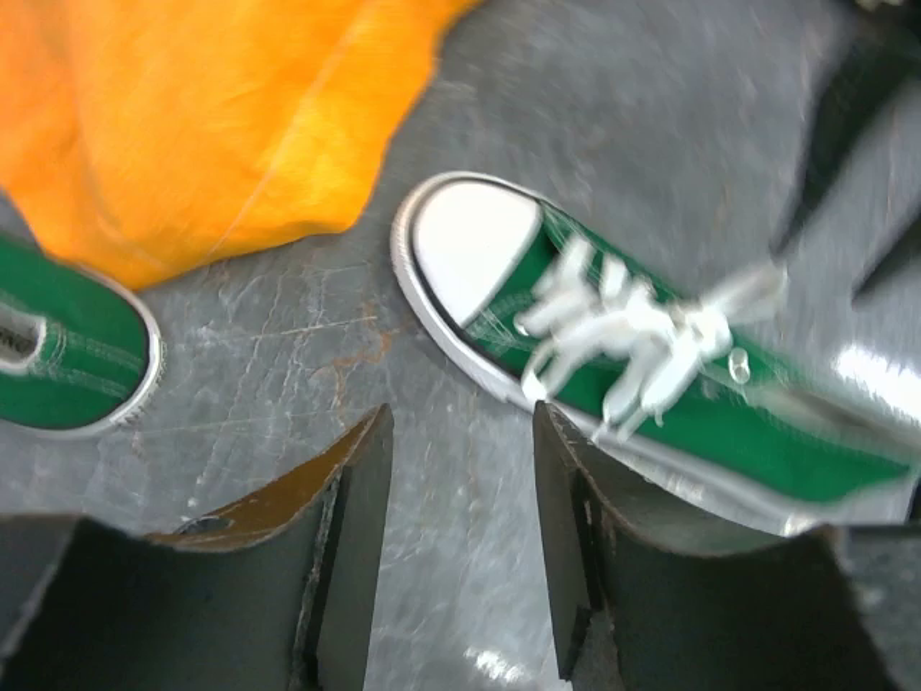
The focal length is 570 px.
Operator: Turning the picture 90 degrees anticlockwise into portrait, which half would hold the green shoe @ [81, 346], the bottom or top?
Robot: bottom
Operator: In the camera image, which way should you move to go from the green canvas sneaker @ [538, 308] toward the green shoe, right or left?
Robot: left
